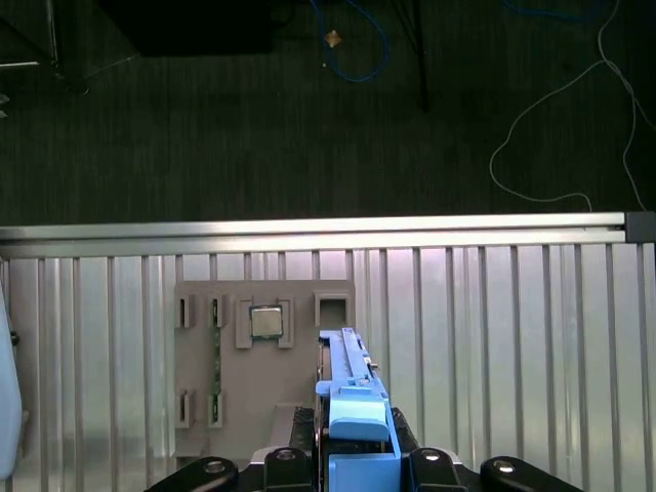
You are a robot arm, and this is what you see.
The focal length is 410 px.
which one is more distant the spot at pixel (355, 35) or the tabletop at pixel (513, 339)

The spot at pixel (355, 35).

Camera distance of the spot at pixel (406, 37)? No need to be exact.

1.3 m.

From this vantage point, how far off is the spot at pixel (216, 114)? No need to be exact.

1.3 m.

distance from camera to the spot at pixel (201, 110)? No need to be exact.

1.3 m.

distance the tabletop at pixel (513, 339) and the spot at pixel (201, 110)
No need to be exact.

1.1 m.

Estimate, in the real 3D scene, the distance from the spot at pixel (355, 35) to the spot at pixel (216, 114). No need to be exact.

0.5 m.

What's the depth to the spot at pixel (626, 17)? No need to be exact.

1.4 m.

